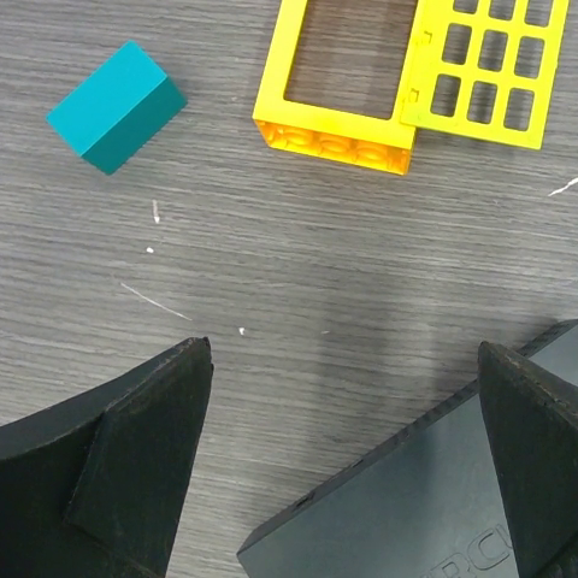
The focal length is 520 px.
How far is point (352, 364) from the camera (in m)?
0.22
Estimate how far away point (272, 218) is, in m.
0.23
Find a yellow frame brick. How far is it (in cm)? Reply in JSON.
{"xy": [407, 71], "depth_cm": 20.2}
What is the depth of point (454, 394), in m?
0.21
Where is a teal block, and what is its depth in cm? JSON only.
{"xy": [114, 106], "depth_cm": 21.4}
